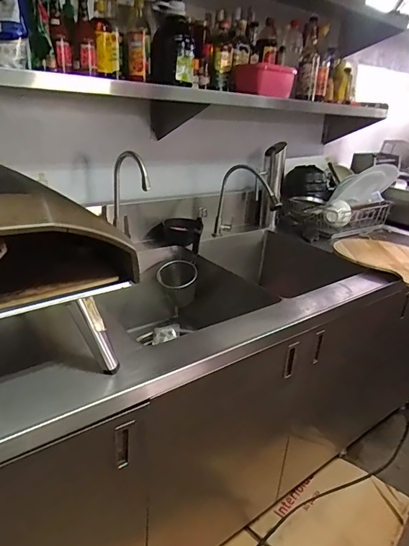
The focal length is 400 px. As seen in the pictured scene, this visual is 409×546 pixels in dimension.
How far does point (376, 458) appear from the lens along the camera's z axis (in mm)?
1738

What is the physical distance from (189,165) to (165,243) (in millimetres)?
321

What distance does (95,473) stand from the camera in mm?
1317

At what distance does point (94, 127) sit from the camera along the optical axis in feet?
4.551

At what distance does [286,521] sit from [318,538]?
0.386ft

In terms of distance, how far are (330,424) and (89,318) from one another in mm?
1477

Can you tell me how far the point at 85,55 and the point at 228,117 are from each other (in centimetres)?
54.9

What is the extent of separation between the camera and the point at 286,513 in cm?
147.2

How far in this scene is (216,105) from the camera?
1406 mm

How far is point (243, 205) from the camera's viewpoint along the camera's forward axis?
183.4 cm

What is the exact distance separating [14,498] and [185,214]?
1.129m

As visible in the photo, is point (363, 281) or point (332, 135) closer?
point (363, 281)

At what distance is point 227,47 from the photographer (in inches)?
56.29

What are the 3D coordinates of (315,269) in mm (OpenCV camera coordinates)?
(445, -13, 1612)

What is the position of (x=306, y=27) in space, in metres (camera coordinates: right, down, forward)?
(0.407, -0.983, 1.611)

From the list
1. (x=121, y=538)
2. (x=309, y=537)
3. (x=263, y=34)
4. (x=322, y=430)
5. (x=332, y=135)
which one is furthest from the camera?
(x=332, y=135)

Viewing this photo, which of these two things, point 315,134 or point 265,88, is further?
point 315,134

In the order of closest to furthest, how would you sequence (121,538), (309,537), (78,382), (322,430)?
(78,382) → (121,538) → (309,537) → (322,430)

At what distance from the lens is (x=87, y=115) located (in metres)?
1.350

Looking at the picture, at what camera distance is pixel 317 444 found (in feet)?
5.696

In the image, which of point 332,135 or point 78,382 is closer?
point 78,382

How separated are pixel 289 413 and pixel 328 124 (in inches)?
55.51

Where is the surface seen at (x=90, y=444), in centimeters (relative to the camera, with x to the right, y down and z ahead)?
(-37.9, 57.0, 133.7)
